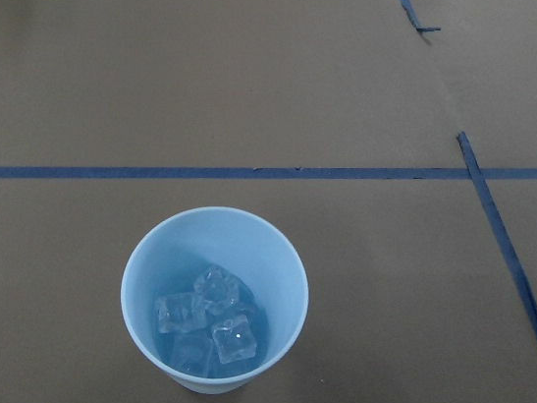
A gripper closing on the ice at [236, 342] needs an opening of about 1.9 cm.
